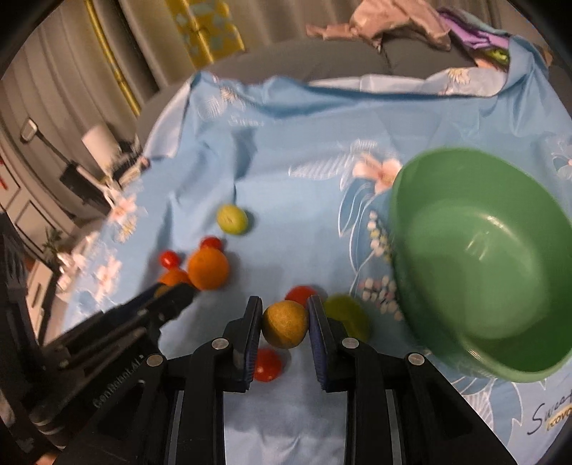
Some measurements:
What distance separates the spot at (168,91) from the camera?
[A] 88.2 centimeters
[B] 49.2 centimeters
B

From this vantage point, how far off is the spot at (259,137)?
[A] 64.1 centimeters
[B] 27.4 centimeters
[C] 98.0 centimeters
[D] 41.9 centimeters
D

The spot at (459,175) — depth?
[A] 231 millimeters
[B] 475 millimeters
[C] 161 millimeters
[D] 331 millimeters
C

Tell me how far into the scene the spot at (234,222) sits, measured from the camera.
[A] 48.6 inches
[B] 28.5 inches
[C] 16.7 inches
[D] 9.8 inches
D

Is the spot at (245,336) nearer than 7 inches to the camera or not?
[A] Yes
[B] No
A

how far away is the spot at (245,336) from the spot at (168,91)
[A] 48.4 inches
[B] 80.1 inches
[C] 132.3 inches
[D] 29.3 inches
D

